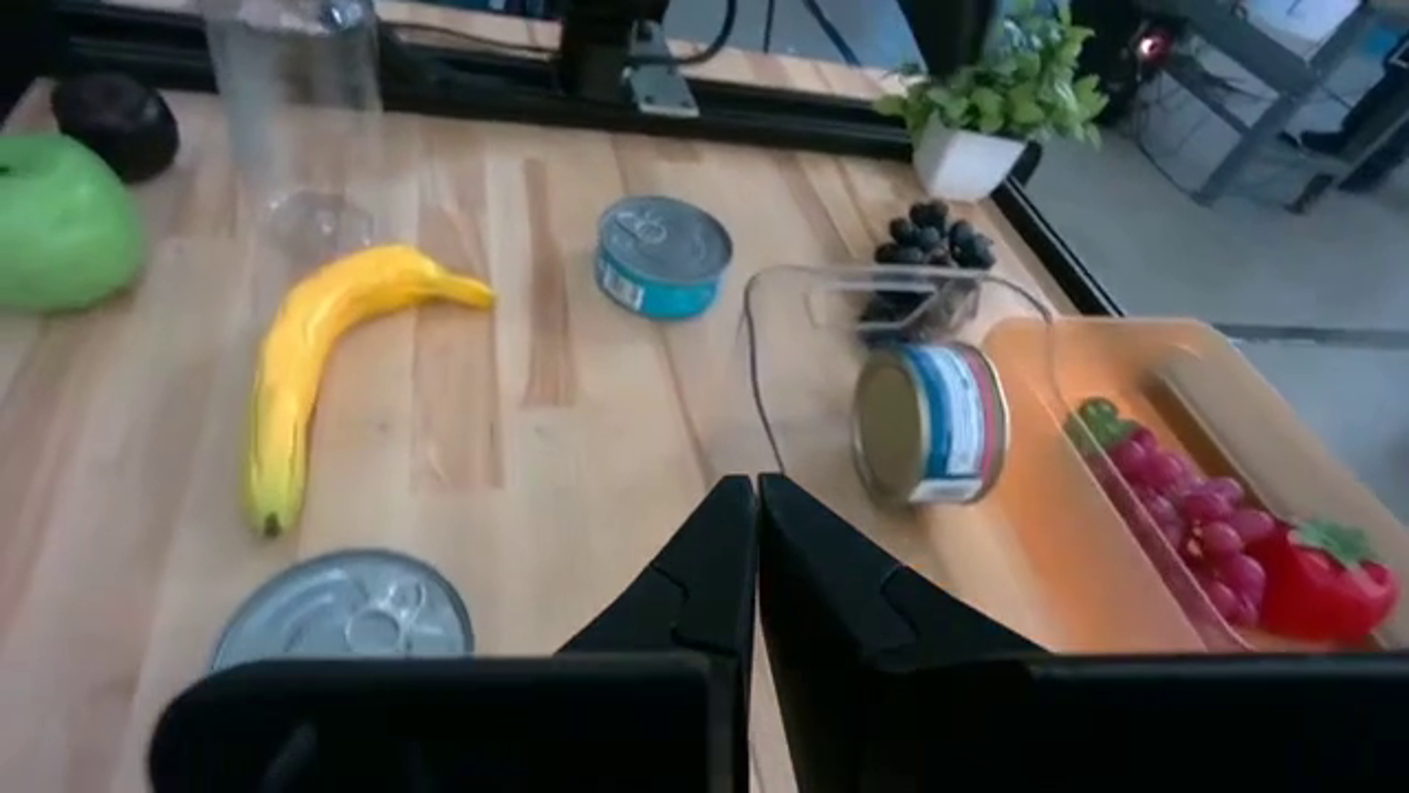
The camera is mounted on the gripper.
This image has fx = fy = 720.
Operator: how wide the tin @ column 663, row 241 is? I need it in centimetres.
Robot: roughly 8 cm
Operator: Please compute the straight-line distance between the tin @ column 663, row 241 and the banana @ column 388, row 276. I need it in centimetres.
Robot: roughly 16 cm
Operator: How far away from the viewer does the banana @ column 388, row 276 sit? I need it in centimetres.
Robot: roughly 38 cm
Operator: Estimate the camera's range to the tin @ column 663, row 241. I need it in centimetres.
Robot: roughly 45 cm
